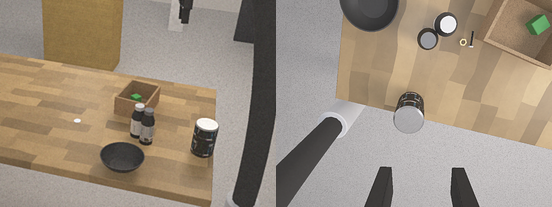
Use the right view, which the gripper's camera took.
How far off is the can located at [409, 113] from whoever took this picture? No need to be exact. Roughly 17 inches
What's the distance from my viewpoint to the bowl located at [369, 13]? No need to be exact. Roughly 18 inches
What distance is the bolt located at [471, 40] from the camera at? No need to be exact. Roughly 19 inches
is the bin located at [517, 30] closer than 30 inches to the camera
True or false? True
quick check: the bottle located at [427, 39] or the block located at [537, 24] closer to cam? The bottle
